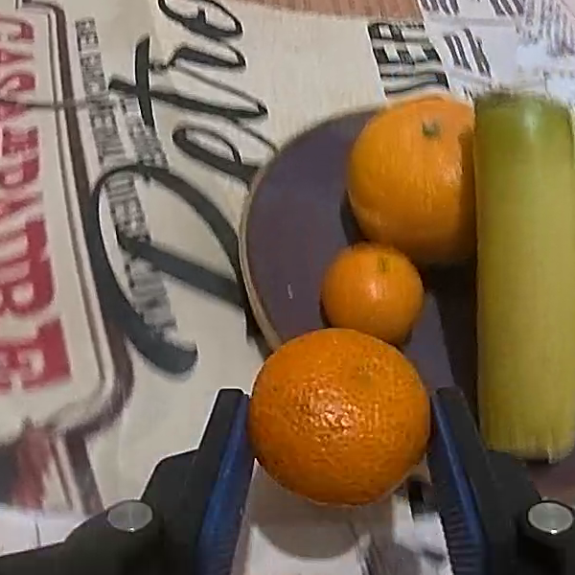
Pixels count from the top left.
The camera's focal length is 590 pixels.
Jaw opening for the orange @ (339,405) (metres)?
0.036 metres
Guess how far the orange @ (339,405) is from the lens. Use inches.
4.3 inches
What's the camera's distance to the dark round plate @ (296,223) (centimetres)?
22.1 centimetres
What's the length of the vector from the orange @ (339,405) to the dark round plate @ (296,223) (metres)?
0.120 metres
